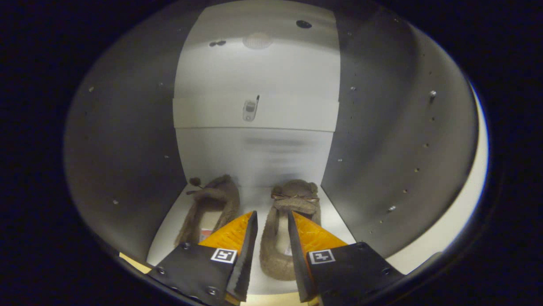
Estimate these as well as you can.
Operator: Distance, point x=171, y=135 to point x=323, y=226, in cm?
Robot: 35.7 centimeters
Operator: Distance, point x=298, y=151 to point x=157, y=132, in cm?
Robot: 28.8 centimeters
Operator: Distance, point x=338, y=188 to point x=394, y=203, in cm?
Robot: 14.8 centimeters
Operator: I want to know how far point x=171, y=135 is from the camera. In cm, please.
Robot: 25.2 centimeters
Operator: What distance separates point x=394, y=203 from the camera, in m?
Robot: 0.110 meters
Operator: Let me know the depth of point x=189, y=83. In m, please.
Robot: 0.228 meters
